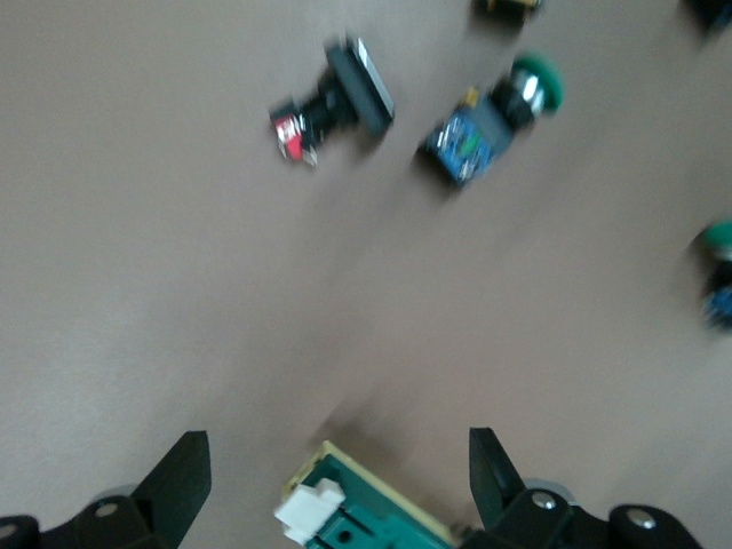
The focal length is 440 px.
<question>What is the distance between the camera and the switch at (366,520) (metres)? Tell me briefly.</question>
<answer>The camera is 0.253 meters from the switch at (366,520).</answer>
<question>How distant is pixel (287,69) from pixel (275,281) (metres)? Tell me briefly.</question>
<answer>The distance is about 0.121 meters.</answer>
